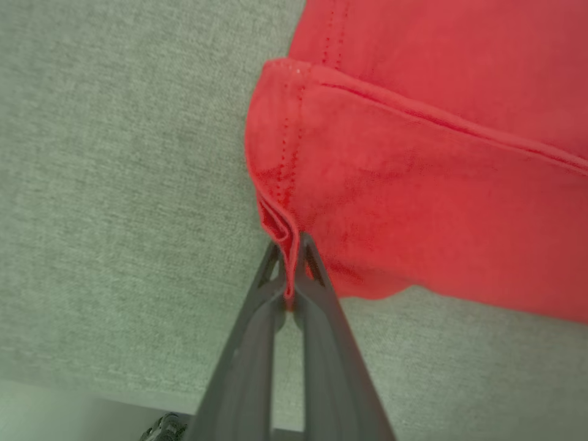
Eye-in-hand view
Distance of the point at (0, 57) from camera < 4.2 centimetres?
No
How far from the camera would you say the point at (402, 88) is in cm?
11.5
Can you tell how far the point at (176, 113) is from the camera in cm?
10.1
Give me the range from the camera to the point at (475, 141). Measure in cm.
11.4
